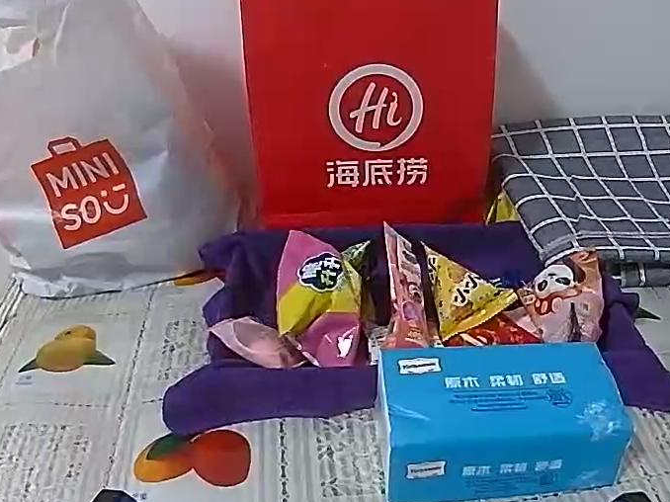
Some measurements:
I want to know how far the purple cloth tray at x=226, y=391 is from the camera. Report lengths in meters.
0.414
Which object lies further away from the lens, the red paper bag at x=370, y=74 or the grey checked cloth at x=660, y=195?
grey checked cloth
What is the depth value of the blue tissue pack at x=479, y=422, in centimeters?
34.9
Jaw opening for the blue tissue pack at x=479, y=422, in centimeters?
9.9
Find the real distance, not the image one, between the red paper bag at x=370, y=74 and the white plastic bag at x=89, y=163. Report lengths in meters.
0.258
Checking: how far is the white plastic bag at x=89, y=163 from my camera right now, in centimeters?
47.5
